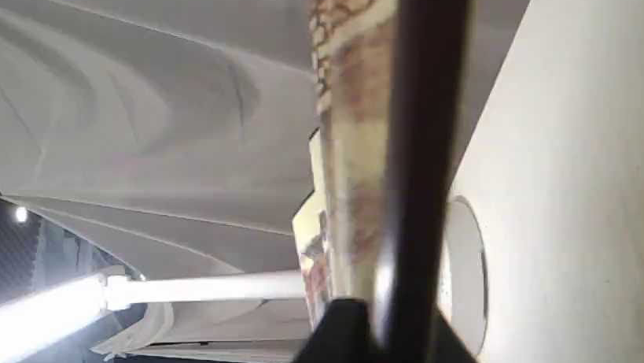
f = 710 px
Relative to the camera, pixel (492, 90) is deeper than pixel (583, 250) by one hundred fifty-eight millimetres.
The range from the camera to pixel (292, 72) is one thousand seven hundred twenty-nine millimetres.
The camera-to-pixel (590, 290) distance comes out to four hundred four millimetres.
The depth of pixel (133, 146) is two thousand seventy-six millimetres.
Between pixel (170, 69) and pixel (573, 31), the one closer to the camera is pixel (573, 31).
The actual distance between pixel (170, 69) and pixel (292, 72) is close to two hundred eighty-five millimetres.
